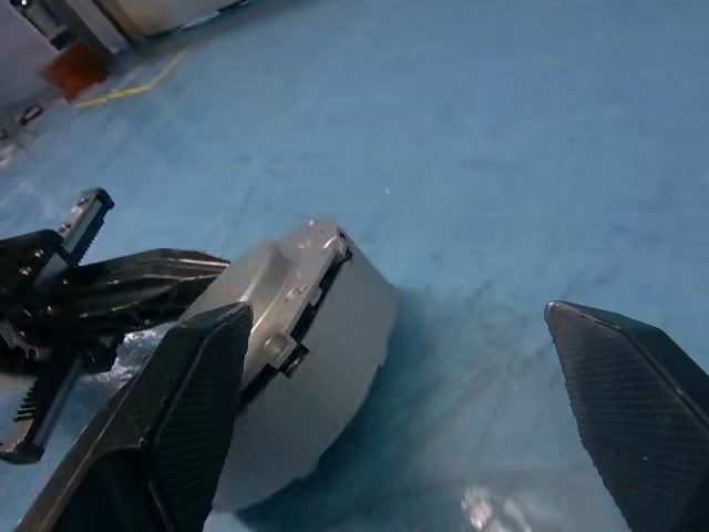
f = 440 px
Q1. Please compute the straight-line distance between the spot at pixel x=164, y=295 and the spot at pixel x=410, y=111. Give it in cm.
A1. Estimated: 17.7 centimetres.

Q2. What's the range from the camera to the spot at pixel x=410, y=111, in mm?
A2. The depth is 259 millimetres.

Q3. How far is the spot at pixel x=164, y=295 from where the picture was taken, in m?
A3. That's 0.160 metres.

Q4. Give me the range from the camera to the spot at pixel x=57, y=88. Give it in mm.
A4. Around 957 millimetres.

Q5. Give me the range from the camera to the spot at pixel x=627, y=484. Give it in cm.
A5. I'd say 7.1 centimetres.

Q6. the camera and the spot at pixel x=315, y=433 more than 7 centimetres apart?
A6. Yes.

